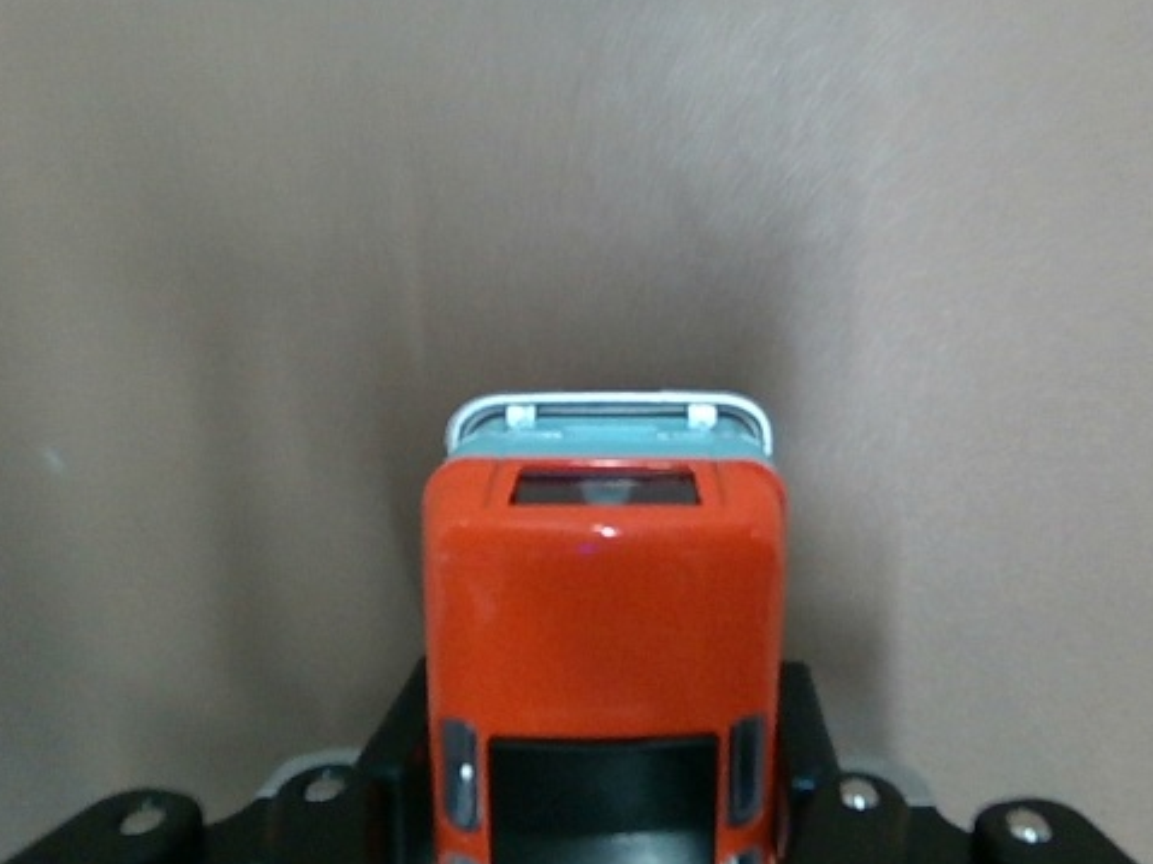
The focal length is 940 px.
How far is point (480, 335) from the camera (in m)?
0.16
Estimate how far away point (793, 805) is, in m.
0.12
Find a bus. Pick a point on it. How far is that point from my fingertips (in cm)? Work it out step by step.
Where the fingertips would meet: at (620, 713), depth ≈ 16.4 cm
Bus: at (605, 525), depth ≈ 10.9 cm
Forward = object depth − fingertip depth = 10.9 − 16.4 = -5.5 cm
Right of the fingertips ≈ 0.2 cm
Down from the fingertips ≈ -4.2 cm
Total distance = √(forward² + right² + down²) = √((-5.5)² + 0.2² + (-4.2)²) = 6.9 cm
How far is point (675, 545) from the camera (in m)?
0.11
